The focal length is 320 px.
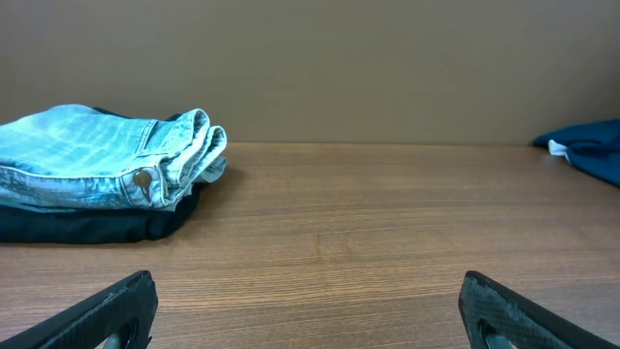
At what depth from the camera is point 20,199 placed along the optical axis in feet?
1.084

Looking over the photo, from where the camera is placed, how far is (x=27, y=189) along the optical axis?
1.053 feet

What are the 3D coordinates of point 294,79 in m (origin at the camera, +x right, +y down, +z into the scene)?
(-0.029, -0.173, 0.570)

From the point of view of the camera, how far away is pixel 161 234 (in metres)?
0.359

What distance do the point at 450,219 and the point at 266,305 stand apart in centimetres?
28.8

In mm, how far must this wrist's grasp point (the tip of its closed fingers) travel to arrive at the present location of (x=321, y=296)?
231

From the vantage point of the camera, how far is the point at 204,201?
17.15 inches

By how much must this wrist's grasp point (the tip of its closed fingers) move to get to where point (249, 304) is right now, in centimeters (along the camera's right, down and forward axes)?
(-5.7, 8.8, 19.9)

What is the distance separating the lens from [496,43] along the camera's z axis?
0.588 m

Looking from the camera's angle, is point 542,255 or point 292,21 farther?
point 292,21

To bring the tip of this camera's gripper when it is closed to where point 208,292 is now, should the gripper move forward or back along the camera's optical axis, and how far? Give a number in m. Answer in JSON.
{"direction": "forward", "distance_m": 0.207}

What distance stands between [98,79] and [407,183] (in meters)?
0.547

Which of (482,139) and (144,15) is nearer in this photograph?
(144,15)

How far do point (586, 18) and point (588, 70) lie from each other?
112 mm

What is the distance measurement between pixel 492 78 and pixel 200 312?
2.159 ft

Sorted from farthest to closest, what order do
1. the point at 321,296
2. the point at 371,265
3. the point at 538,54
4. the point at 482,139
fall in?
the point at 482,139 > the point at 538,54 > the point at 371,265 > the point at 321,296

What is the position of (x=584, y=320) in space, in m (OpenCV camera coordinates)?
(0.272, 0.144, 0.309)

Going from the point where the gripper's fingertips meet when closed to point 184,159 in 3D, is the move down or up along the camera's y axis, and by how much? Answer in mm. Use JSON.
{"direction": "up", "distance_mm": 53}

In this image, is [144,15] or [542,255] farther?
[144,15]

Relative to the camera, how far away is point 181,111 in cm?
57.0

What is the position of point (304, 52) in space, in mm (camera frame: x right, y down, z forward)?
(-11, -213, 547)

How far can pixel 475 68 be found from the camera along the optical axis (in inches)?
23.90

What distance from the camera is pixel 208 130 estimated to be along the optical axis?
1.497 feet

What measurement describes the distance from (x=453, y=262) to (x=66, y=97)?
0.652 meters

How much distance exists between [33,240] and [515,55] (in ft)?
2.656

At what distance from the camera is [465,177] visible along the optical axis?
0.559 metres

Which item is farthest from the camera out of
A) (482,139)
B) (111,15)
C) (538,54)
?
(482,139)
